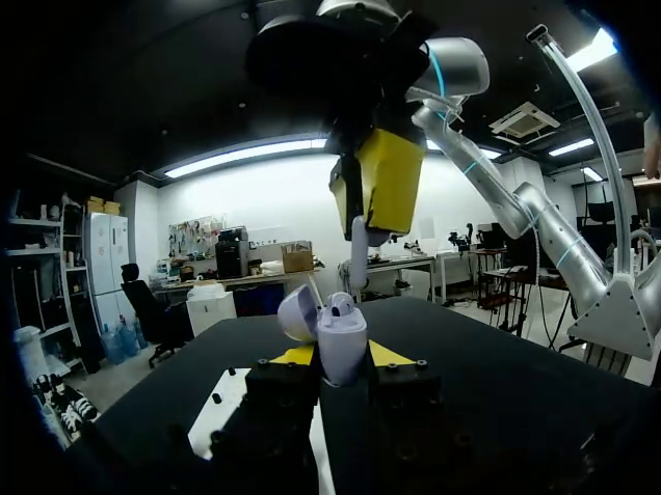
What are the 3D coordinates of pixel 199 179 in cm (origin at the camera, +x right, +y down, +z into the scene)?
(-223.9, -118.5, 311.5)

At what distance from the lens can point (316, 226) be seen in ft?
10.203

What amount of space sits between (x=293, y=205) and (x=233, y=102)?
190.2 cm

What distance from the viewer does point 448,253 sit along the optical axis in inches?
103.47

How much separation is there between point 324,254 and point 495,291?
2.548 meters

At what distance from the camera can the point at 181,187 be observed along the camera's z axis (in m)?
3.101

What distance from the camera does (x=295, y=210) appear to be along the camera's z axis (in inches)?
122.98

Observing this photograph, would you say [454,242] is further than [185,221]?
No

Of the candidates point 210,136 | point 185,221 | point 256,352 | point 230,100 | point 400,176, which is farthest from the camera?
point 185,221

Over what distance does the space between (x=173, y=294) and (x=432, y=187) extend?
15.113 ft

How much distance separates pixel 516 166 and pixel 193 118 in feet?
20.390

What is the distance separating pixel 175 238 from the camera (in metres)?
3.033

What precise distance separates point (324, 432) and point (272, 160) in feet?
11.517

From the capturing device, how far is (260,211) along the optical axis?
3.105m

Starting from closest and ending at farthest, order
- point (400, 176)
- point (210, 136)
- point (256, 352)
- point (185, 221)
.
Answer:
1. point (400, 176)
2. point (256, 352)
3. point (210, 136)
4. point (185, 221)

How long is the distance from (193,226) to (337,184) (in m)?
3.683

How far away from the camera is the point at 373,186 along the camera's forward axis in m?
0.079

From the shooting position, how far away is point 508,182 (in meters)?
3.537

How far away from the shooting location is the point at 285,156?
3168 mm

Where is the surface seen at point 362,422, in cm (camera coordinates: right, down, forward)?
(3.1, 19.0, 18.0)

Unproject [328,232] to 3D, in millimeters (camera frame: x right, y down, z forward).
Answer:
(-23, -206, 3107)

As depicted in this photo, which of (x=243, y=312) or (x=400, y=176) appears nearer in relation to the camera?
(x=400, y=176)

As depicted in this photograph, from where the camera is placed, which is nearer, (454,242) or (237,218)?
(454,242)
